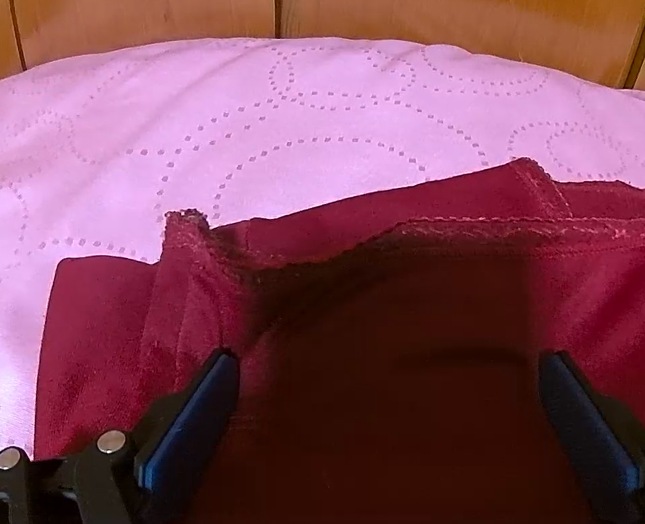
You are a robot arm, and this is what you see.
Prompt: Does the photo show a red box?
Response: No.

Prompt: I'd like the distance from the camera to the spot at pixel (505, 13). Measure in m. Roughly is fine. Leave out the unit.
Response: 0.33

Prompt: Is it the spot at pixel (516, 373) or the spot at pixel (540, 36) that's farther from the camera?
Response: spot at pixel (540, 36)

Prompt: When you look at this picture and think about how far things are from the camera, which would you say is nearer, the dark red garment at (624, 310) or the spot at pixel (352, 120)? Don't guess: give None if it isn't shown.
Response: dark red garment at (624, 310)

Prompt: Locate the pink bedspread and estimate the distance from the camera (m). Don't guess: give None if it isn't shown.
Response: (51, 176), 0.21 meters

